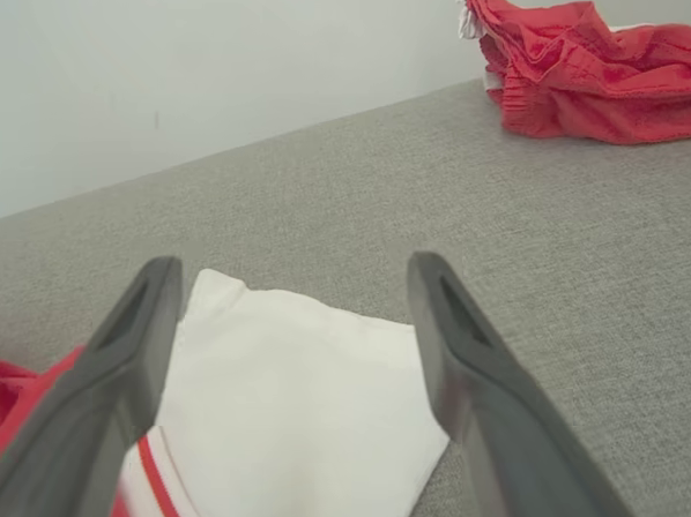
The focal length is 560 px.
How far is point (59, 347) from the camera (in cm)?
26.9
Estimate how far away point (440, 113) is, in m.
0.398
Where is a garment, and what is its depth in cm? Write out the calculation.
Position in the image: (640, 84)
Edge pixels: (623, 143), (641, 25)
Size in pixels = sqrt((641 - 623)**2 + (143 - 25)**2) = 119 px
Real size ~ 6.0 cm
Depth = focal length * real size / size in pixels = 560 * 6.0 / 119 = 28.2 cm
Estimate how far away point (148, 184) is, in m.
0.432
